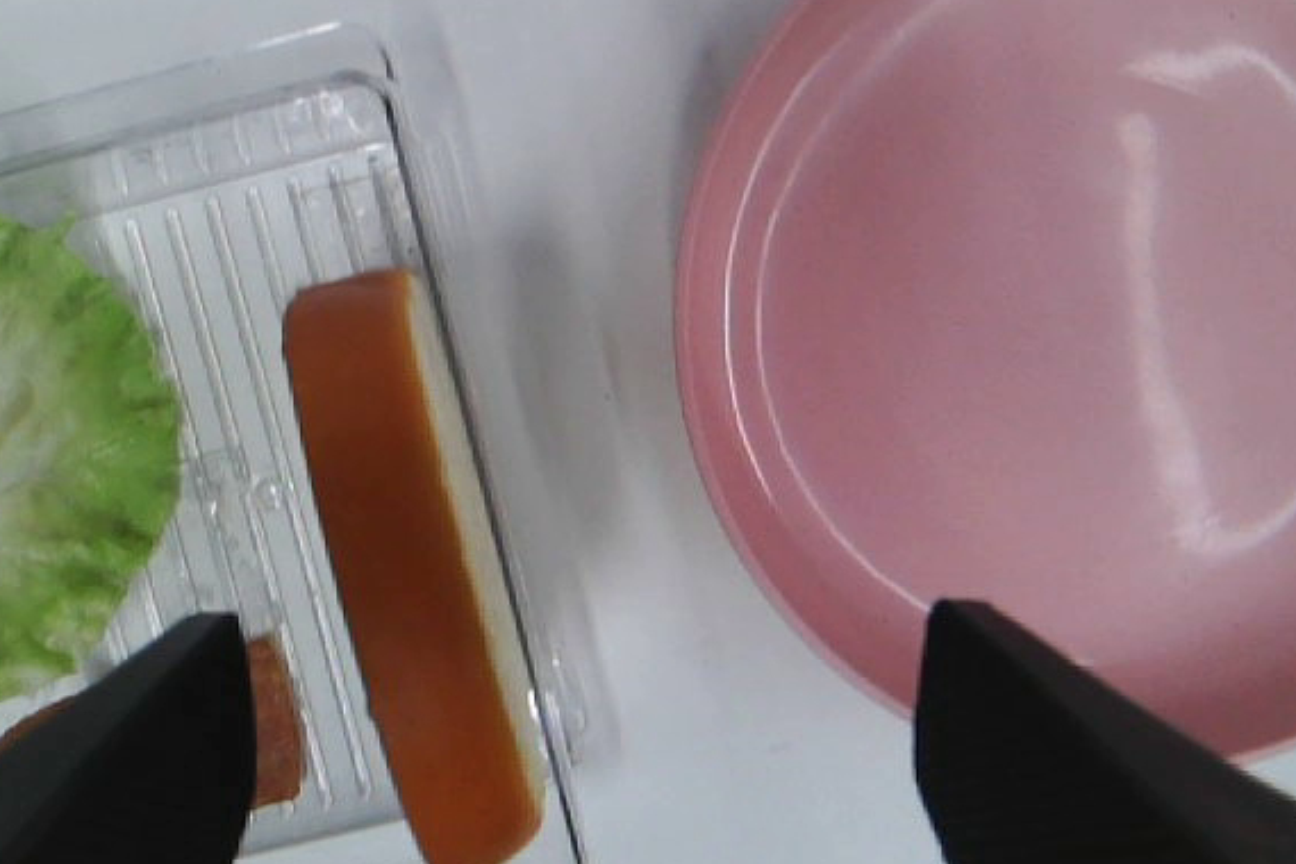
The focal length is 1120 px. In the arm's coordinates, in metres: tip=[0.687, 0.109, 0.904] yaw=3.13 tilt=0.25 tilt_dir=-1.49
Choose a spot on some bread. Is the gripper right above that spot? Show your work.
Bread: at (414, 580)
Spot straight below the gripper: (582, 436)
Offset right in the picture ≈ -0.024 m
Offset up in the picture ≈ 0.000 m
Picture right, in the arm's axes = (cos(yaw), sin(yaw)) = (cos(3.13), sin(3.13)) = (-1.000, 0.012)
Picture up, in the arm's axes = (-sin(yaw), cos(yaw)) = (-0.012, -1.000)
Move = offset right · picture right + offset up · picture up = -0.024 · (-1.000, 0.012) + 0.000 · (-0.012, -1.000) = (0.024, 0.000) m
Target = tip + move = (0.687, 0.109) + (0.024, 0.000) = (0.711, 0.109) m
Length of the move = √(0.024² + 0.000²) = 0.024 m
Lined up (within 0.02 m)? 0.024 ≥ 0.02, so no
